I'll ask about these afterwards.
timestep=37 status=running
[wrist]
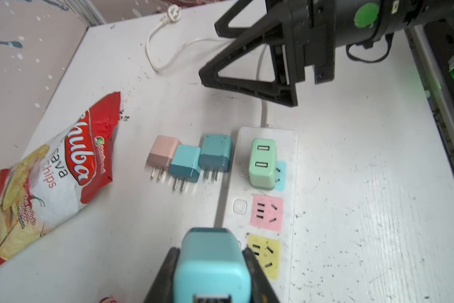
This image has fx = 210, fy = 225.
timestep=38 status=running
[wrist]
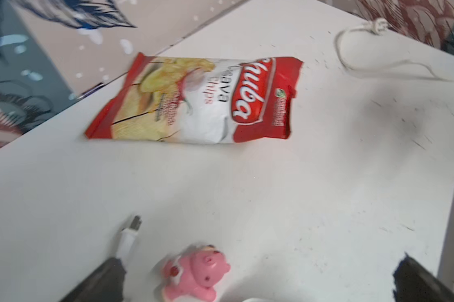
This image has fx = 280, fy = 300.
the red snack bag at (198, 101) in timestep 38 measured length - 25.9 centimeters
